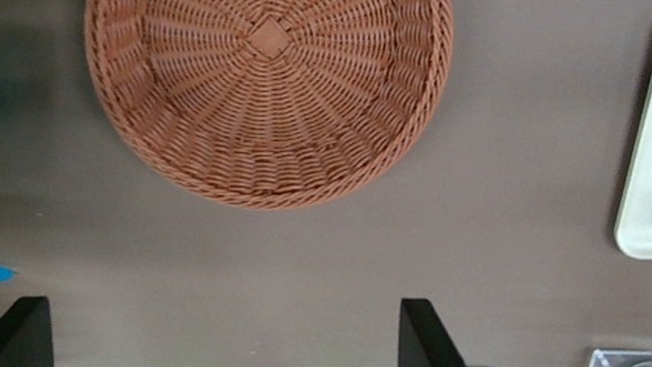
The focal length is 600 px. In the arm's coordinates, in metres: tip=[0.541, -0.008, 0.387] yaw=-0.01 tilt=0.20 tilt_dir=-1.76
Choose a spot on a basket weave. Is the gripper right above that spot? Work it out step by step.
Basket weave: pixel (272, 23)
Going straight down, the gripper lands at: (272, 23)
Error right in the picture ≈ 0.000 m
Error up in the picture ≈ -0.001 m
Picture right, in the arm's axes = (cos(yaw), sin(yaw)) = (cos(-0.01), sin(-0.01)) = (1.000, -0.010)
Picture up, in the arm's axes = (-sin(yaw), cos(yaw)) = (0.010, 1.000)
Move = error right × picture right + error up × picture up = 0.000 × (1.000, -0.010) + (-0.001) × (0.010, 1.000) = (0.000, -0.001) m
Goal = tip + move = (0.541, -0.008) + (0.000, -0.001) = (0.541, -0.009) m
Length of the move = √(0.000² + (-0.001)²) = 0.001 m
Lined up (within 0.02 m)? 0.001 < 0.02, so yes
